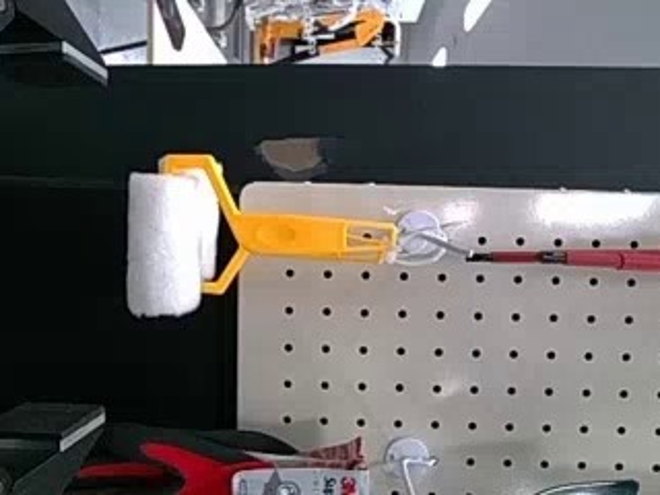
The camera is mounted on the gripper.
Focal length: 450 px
Prompt: Give me the depth of point 566,291. In cm, please. Answer in JSON.
Response: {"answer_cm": 34.6}

Prompt: Which is nearer to us in this shot, point 545,256 or point 194,333? Answer in JSON.
Response: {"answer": "point 545,256"}

Prompt: Tell me the distance from the viewpoint to point 361,40. In cm, please. Answer in JSON.
Response: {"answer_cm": 498.6}

